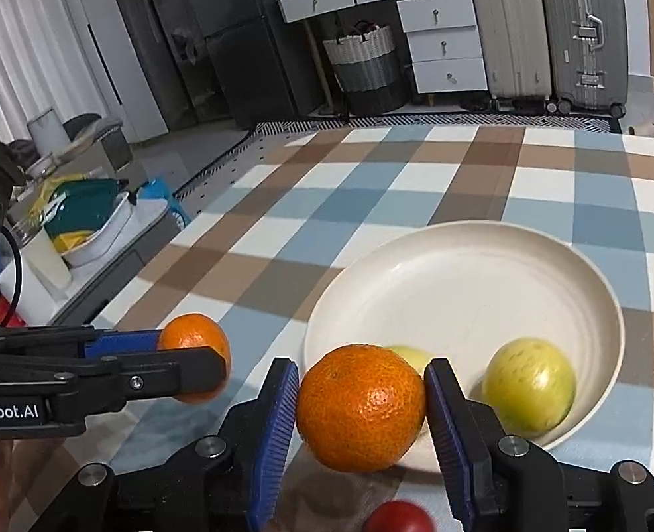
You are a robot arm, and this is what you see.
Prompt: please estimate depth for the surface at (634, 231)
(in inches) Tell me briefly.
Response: Approximately 10.8 inches.

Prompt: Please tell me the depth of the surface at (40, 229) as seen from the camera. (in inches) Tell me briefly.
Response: Somewhere near 25.7 inches.

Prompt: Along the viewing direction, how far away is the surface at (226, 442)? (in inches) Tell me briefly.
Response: 3.1 inches, roughly.

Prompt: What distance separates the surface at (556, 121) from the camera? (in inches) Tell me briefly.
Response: About 56.0 inches.

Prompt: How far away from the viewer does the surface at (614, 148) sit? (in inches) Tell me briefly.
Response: 14.9 inches.

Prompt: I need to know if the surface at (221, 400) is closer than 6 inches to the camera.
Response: no

